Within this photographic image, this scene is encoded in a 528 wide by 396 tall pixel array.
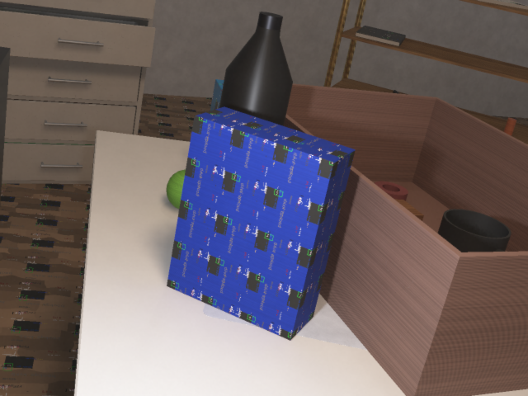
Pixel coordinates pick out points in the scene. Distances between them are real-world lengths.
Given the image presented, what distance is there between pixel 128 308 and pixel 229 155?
0.669 feet

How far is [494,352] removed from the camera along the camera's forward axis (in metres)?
0.772

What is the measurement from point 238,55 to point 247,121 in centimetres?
15.2

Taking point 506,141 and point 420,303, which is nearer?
point 420,303

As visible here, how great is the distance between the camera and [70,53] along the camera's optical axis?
7.864 ft

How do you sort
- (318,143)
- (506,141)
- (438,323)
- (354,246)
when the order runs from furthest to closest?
(506,141) → (354,246) → (318,143) → (438,323)

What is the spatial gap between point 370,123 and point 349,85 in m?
1.231

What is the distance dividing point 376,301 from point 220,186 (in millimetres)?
214

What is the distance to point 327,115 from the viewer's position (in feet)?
4.177

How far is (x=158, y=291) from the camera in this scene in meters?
0.861

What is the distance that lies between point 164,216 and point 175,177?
0.058m

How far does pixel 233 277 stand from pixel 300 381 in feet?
0.470

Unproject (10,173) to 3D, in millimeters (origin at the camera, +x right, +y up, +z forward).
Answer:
(-887, 85, 2576)

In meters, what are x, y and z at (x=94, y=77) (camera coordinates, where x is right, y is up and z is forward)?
(-0.589, 0.420, 2.562)

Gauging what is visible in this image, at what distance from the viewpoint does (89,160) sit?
2.684 metres

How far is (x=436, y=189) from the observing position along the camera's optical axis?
1343mm

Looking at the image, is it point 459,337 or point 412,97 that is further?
point 412,97

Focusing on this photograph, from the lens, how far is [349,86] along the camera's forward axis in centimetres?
250.3

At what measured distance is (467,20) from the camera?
15.619ft

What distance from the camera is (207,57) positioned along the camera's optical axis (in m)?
4.083

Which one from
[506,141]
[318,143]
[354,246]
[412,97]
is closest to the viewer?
[318,143]

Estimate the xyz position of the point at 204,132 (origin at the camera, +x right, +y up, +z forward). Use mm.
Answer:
(-65, 71, 797)
